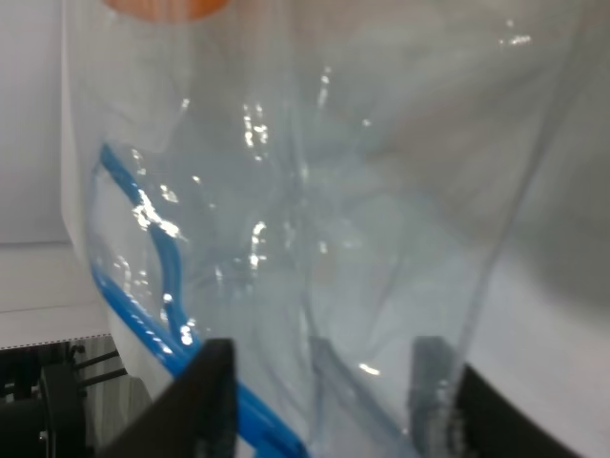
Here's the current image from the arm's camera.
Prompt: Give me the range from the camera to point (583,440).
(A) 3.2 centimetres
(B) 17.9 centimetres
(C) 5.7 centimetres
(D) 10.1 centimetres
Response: (D)

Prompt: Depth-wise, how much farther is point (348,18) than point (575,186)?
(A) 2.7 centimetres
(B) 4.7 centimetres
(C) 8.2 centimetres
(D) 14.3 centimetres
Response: (C)

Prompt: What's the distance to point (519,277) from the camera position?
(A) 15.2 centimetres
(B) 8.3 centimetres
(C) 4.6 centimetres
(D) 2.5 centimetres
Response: (A)

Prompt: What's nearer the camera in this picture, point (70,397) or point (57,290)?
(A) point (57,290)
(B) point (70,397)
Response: (B)

